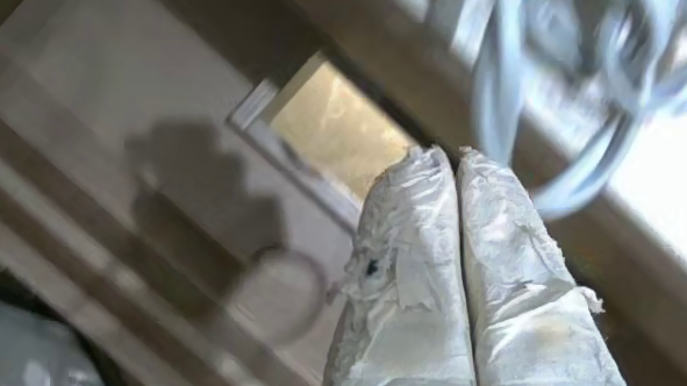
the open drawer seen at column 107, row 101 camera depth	81.6 cm
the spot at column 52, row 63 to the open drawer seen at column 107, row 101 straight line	7.1 cm
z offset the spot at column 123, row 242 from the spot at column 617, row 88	55.8 cm
